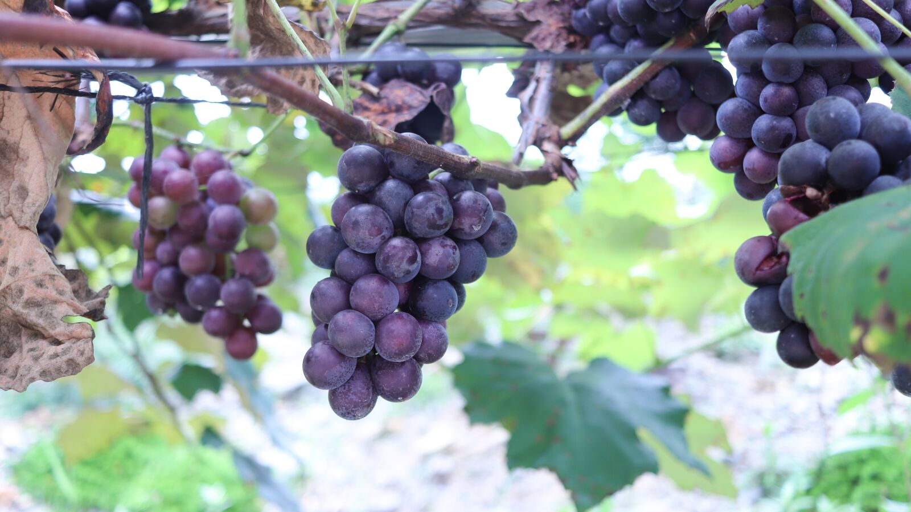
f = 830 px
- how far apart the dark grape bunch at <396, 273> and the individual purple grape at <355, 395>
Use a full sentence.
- The estimated distance from the individual purple grape at <355, 395> to the dark grape bunch at <396, 273> is 5.3 centimetres.
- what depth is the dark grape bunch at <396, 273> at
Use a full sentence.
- As far as I can tell, the dark grape bunch at <396, 273> is 32.8 centimetres from the camera.
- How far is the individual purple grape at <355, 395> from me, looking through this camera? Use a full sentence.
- The individual purple grape at <355, 395> sits 33.5 centimetres from the camera.
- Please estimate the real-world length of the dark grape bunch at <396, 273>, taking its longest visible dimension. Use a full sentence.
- Along its longest axis, the dark grape bunch at <396, 273> measures 11.8 centimetres.
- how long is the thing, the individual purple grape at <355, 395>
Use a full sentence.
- At its longest, the individual purple grape at <355, 395> measures roughly 2.3 centimetres.
